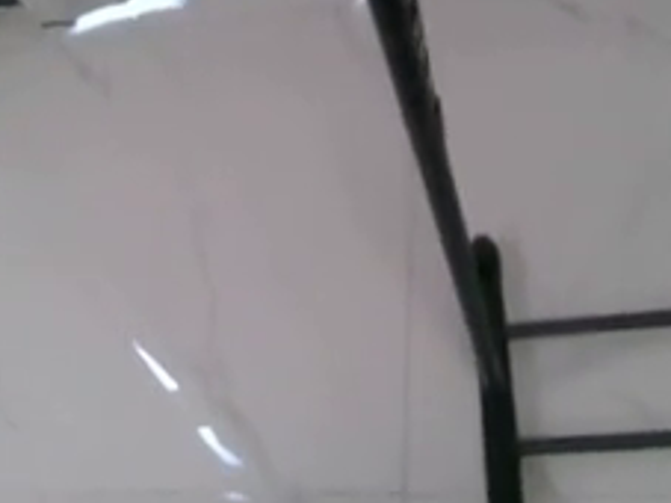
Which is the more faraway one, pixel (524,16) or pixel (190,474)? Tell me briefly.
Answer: Pixel (524,16) is more distant.
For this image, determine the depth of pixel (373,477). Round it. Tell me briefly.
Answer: Around 1.1m.
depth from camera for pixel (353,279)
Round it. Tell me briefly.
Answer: It's about 1.3m away.
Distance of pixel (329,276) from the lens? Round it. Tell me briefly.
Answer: The camera is 1.3m from pixel (329,276).
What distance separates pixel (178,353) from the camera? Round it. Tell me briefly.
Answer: Roughly 1.3m from the viewpoint.
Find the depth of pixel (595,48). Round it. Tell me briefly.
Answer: It's about 1.4m away.
